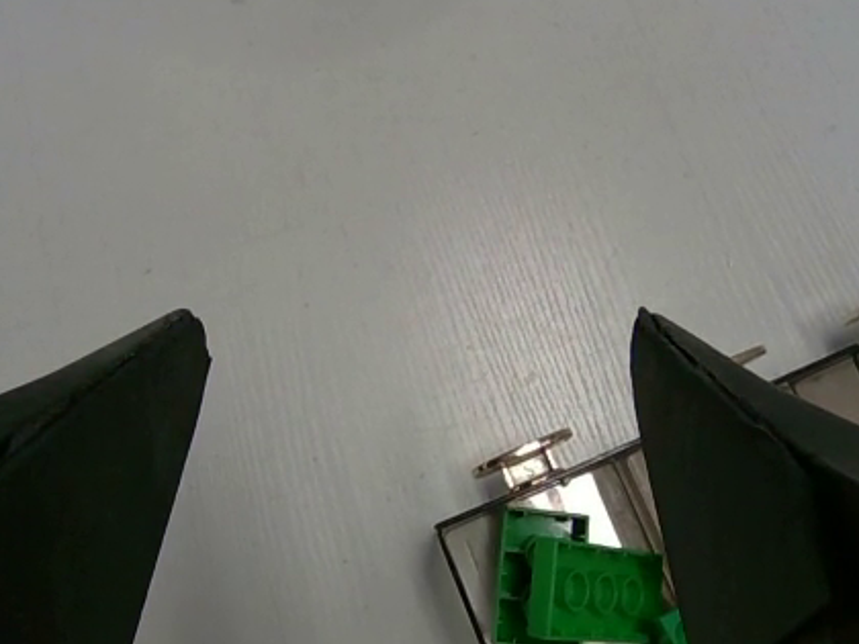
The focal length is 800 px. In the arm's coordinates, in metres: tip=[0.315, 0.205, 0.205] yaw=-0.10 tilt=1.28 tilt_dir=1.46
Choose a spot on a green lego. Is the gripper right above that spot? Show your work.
Green lego: at (598, 593)
Where the gripper would land: (418, 461)
Offset right in the image ≈ 0.064 m
Offset up in the image ≈ -0.049 m
Image right, in the arm's axes = (cos(yaw), sin(yaw)) = (cos(-0.10), sin(-0.10)) = (0.995, -0.100)
Image up, in the arm's axes = (-sin(yaw), cos(yaw)) = (0.100, 0.995)
Move = offset right * image right + offset up * image up = 0.064 * (0.995, -0.100) + (-0.049) * (0.100, 0.995) = (0.059, -0.055) m
Goal = tip + move = (0.315, 0.205) + (0.059, -0.055) = (0.374, 0.150) m
Length of the move = sqrt(0.059^2 + (-0.055)^2) = 0.081 m
Lined up (within 0.02 m)? 0.081 >= 0.02, so no
